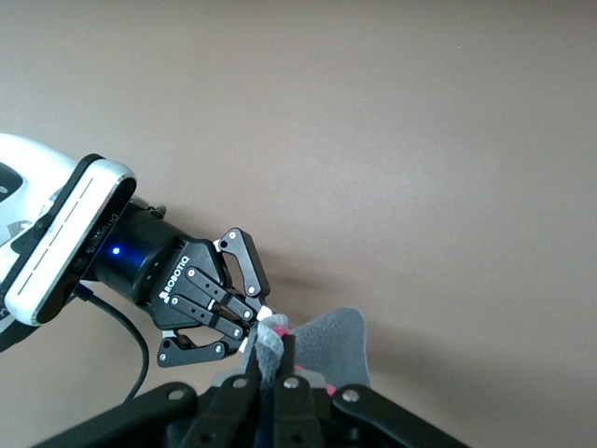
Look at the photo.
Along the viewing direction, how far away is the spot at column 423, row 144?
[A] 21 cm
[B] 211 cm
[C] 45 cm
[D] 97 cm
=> C
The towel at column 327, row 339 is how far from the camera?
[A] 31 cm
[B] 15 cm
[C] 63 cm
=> B
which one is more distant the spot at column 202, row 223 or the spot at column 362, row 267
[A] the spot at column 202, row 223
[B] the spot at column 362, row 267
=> A
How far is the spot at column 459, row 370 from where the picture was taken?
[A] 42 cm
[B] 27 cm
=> A
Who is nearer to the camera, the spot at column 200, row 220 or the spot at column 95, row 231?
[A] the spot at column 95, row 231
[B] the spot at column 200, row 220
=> A
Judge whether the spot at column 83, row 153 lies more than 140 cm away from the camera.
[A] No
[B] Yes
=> A
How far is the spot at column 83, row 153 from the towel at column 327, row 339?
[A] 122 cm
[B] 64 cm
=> B
